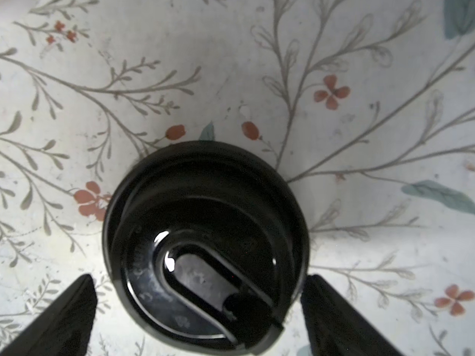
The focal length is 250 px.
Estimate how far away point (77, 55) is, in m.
0.106
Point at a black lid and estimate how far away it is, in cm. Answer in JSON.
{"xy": [205, 230], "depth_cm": 9.5}
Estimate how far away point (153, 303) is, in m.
0.105
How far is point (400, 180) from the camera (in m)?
0.105
